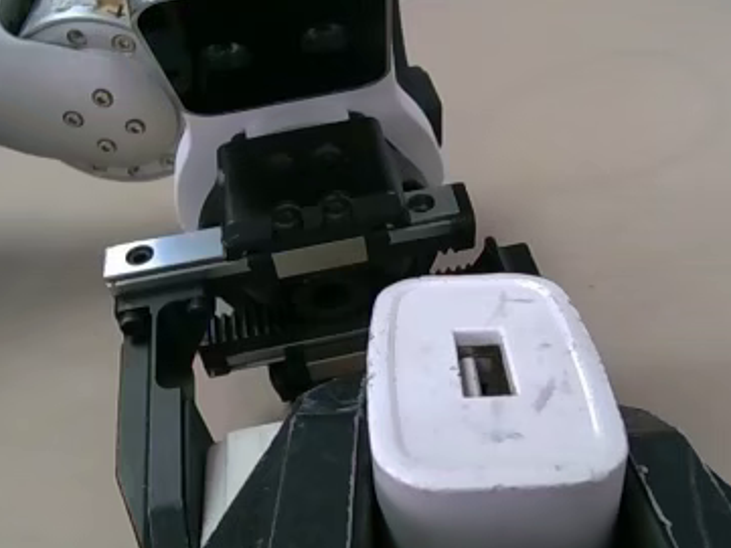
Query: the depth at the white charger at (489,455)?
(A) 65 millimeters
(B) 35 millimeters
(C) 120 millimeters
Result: (A)
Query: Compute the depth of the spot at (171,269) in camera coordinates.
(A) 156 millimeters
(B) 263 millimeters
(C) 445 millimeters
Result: (A)
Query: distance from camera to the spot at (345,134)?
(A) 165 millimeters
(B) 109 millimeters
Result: (A)
